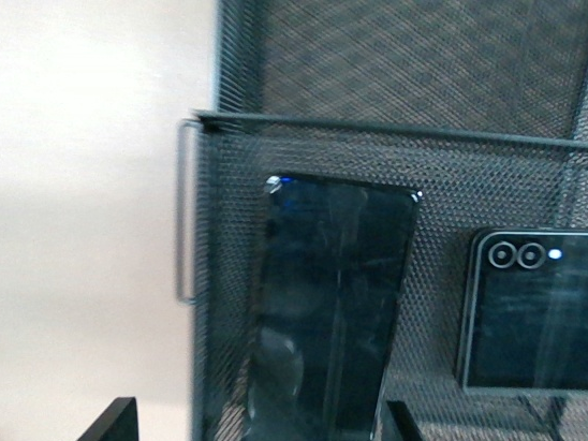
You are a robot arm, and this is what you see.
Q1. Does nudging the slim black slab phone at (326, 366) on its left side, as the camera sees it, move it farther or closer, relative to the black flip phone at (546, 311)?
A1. Closer

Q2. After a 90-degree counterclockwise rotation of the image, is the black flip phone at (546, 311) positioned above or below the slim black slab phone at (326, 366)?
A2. Above

